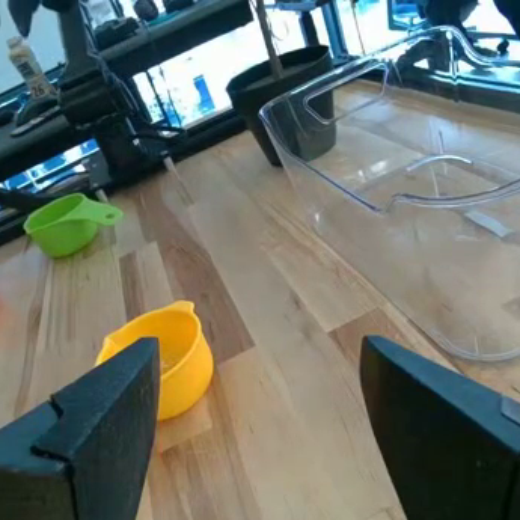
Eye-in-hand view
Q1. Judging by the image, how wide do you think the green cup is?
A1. 9.6cm.

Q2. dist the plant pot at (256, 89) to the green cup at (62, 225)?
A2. 25.9cm.

